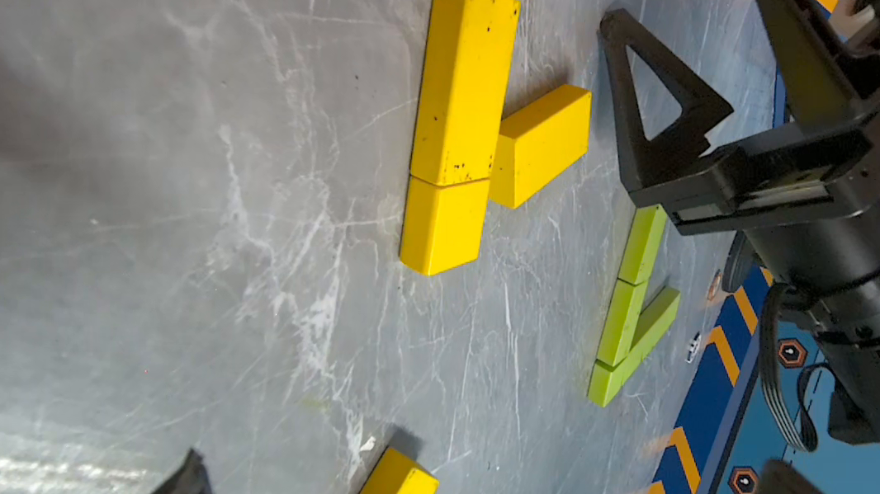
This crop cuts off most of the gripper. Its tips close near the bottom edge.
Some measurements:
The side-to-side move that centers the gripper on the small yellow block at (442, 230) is 1.6cm to the left.
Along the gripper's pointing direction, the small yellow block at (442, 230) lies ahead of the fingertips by 10.0cm.
